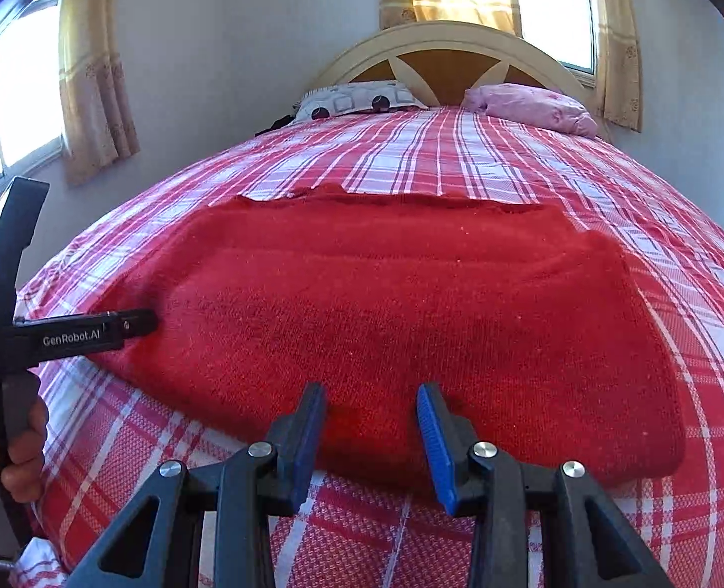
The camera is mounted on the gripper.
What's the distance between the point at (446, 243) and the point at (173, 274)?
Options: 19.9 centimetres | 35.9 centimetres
19.9 centimetres
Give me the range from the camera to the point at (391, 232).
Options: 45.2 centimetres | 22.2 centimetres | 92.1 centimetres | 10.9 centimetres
22.2 centimetres
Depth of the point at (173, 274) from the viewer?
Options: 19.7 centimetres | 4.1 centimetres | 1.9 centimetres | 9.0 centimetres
19.7 centimetres
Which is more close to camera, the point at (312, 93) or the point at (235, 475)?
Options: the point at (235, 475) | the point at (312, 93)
the point at (235, 475)
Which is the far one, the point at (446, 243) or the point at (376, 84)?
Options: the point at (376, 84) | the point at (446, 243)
the point at (376, 84)
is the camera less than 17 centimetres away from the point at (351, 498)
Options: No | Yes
Yes
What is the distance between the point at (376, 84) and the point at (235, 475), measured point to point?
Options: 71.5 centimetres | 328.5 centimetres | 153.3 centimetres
153.3 centimetres
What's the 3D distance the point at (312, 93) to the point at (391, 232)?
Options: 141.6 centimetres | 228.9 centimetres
141.6 centimetres
